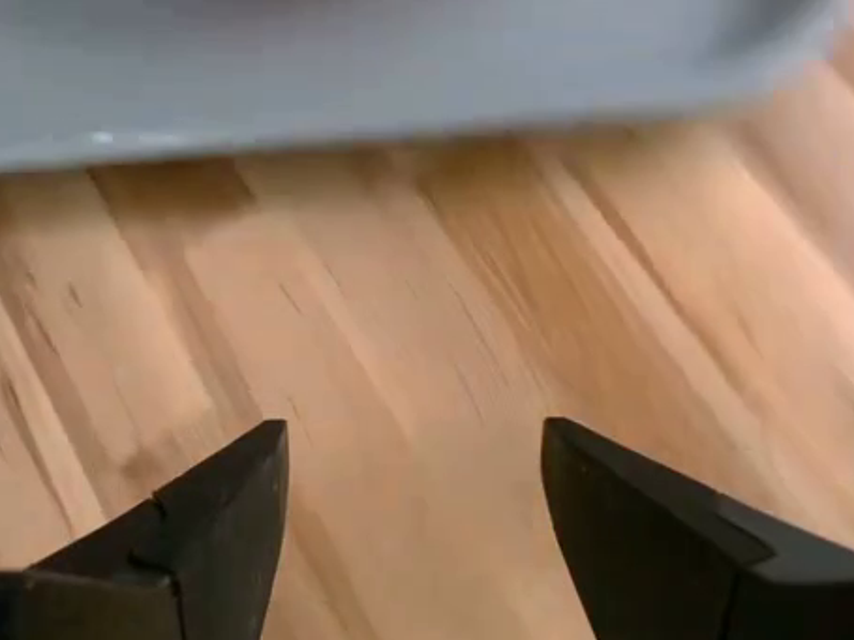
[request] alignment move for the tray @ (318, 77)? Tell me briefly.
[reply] Move 3 cm left and 7 cm up.
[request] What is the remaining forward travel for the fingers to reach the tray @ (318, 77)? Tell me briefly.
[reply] 13 cm more.
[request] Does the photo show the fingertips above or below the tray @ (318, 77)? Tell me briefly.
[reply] The fingertips appear below the tray @ (318, 77) in the photo.
